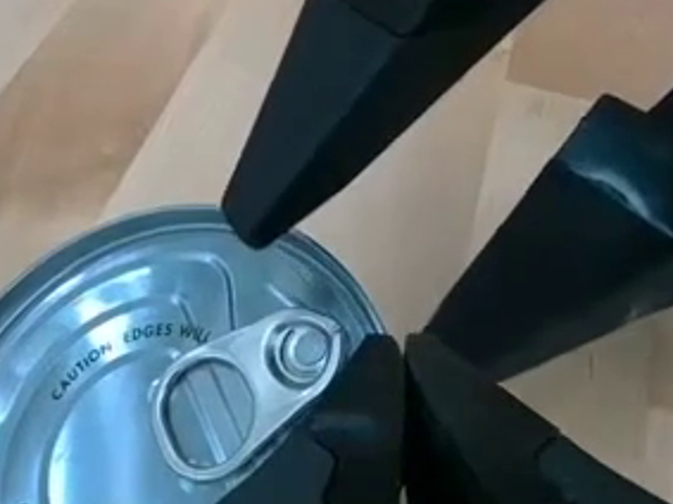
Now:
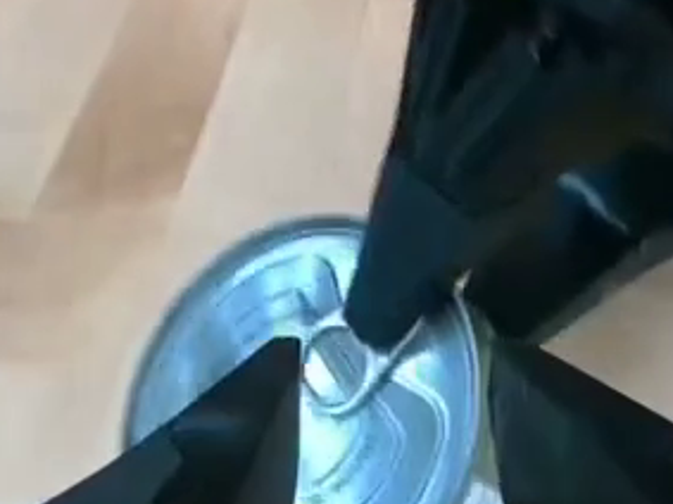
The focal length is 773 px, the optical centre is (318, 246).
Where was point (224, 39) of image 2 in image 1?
[190, 41]
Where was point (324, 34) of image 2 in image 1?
hidden
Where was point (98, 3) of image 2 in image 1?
out of view
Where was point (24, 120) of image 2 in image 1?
out of view
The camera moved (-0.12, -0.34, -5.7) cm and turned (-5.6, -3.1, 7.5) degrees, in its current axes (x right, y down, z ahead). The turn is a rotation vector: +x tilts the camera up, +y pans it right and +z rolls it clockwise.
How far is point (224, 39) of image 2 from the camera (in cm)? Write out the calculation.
Same point in image 1: (190, 41)
Lens distortion: small
Corrected for the turn = (190, 41) rotated by (5.6, 3.1, -7.5) degrees = (198, -24)
Shift in y = -24 - 39 = -63 px
Pixels from centre = -24 - 246 = -270 px
Depth = (focal length × move down - pixels from centre × move ahead) / shift = (773 × (-0.34) - (-270) × (-5.7)) / (-63) = (-262.82 - 1539) / (-63) = -1801.82 / (-63) = 28.6 cm
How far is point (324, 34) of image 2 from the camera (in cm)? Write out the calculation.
Same point in image 1: hidden, so can't triangulate
Depth by eye ≈ 29.2 cm
